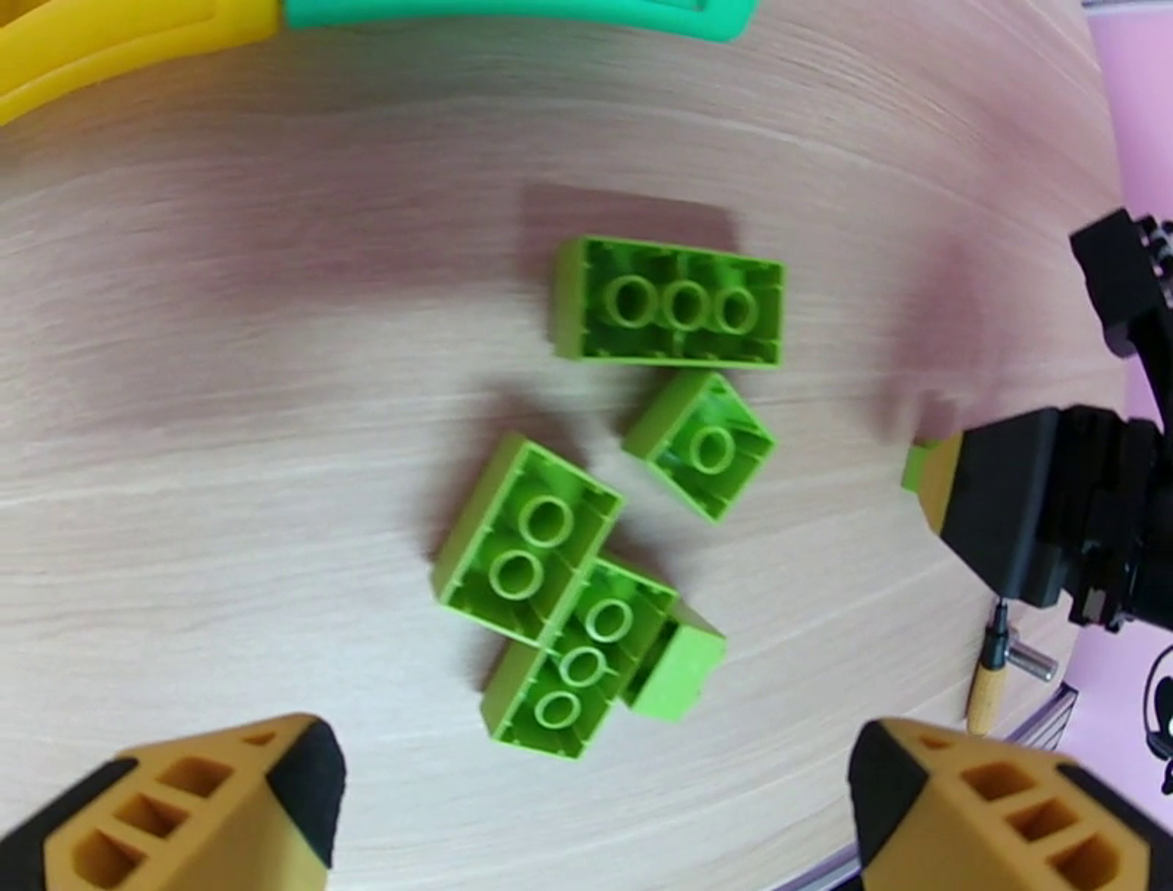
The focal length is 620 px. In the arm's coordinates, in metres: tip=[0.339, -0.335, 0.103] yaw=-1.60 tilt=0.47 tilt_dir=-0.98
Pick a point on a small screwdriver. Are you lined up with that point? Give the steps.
Small screwdriver: pixel (987, 688)
Where the gripper would land: (488, 587)
Offset right in the picture ~ 0.295 m
Offset up in the picture ~ -0.132 m
Picture right, in the arm's axes = (cos(yaw), sin(yaw)) = (cos(-1.60), sin(-1.60)) = (-0.029, -1.000)
Picture up, in the arm's axes = (-sin(yaw), cos(yaw)) = (1.000, -0.029)
Move = offset right * picture right + offset up * picture up = 0.295 * (-0.029, -1.000) + (-0.132) * (1.000, -0.029) = (-0.141, -0.291) m
Goal = tip + move = (0.339, -0.335) + (-0.141, -0.291) = (0.198, -0.626) m
Distance to move = sqrt((-0.141)**2 + (-0.291)**2) = 0.323 m
Lined up (within 0.02 m)? 0.323 >= 0.02, so no
